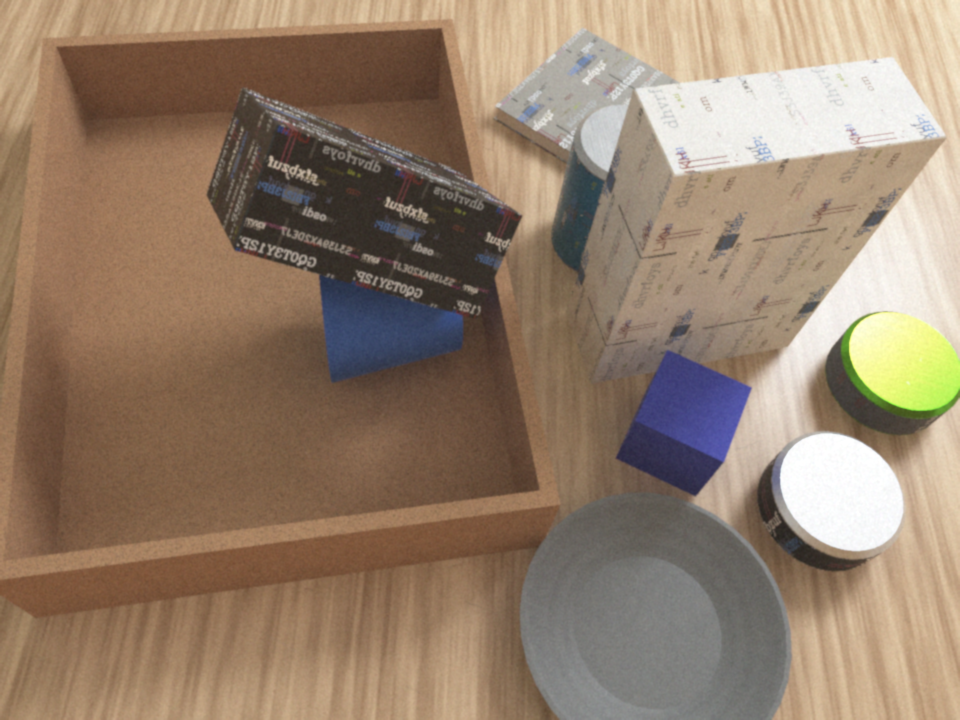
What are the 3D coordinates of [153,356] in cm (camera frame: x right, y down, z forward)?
(-22.1, -0.2, 58.5)

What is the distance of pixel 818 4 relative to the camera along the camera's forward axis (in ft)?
2.736

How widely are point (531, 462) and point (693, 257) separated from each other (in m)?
0.149

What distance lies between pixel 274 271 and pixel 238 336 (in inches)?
2.32

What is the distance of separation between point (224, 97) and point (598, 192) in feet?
1.052

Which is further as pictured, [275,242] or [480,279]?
[480,279]

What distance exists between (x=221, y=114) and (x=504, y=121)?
0.230 metres

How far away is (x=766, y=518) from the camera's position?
1.814ft

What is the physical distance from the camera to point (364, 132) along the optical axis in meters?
0.701

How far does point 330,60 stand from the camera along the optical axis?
0.674 metres

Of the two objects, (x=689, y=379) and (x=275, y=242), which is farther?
(x=689, y=379)

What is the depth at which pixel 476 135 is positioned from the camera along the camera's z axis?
2.006 ft

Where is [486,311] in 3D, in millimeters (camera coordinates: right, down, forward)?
(4, -34, 597)

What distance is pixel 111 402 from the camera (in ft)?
1.856

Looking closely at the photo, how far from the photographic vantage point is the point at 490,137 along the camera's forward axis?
2.341ft

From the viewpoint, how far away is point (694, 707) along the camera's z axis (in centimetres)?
49.6
